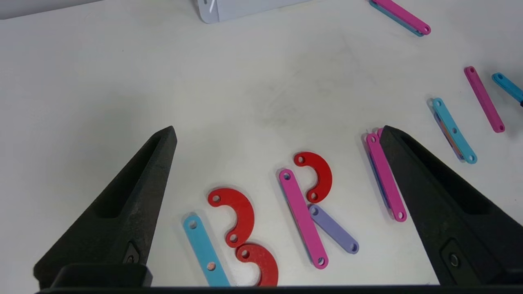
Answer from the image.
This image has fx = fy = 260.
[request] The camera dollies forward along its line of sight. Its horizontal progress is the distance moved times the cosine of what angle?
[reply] Approximately 71 degrees.
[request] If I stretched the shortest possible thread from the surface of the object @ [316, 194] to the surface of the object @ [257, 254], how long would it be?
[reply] Approximately 0.084 meters.
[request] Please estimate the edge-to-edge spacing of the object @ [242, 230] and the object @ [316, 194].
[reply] Approximately 0.075 meters.
